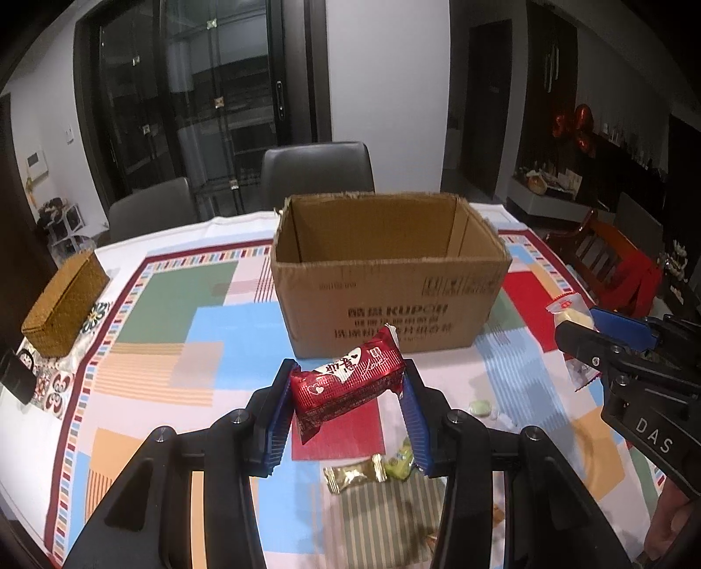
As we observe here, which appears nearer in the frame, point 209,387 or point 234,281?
point 209,387

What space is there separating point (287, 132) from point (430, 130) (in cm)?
72.4

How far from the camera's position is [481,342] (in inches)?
13.07

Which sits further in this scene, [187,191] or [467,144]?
[467,144]

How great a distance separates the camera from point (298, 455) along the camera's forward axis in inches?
9.34

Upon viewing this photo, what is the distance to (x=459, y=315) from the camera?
272 mm

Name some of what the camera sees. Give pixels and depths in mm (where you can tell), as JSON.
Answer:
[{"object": "gold-wrapped candy", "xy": [354, 475], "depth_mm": 218}, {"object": "woven box", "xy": [65, 307]}, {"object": "patterned tablecloth", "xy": [175, 298], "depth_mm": 417}, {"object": "open cardboard box", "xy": [389, 302], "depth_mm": 253}, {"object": "red foil snack pack", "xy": [346, 385], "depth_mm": 96}]

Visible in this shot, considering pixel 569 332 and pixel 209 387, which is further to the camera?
pixel 209 387

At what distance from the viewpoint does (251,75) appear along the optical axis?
0.939m

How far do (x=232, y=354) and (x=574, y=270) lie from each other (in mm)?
983

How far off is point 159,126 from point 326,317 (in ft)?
5.431

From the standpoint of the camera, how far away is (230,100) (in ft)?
3.331

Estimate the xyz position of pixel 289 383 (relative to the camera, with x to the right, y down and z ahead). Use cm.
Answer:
(-2.2, 3.2, 9.6)

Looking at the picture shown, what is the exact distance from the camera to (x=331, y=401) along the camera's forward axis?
9.4cm

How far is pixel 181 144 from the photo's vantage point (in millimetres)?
1136

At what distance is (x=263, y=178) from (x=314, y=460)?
2.801 ft

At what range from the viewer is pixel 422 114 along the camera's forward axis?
41.86 inches

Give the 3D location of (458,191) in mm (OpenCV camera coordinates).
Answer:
(1208, -1160, 2591)
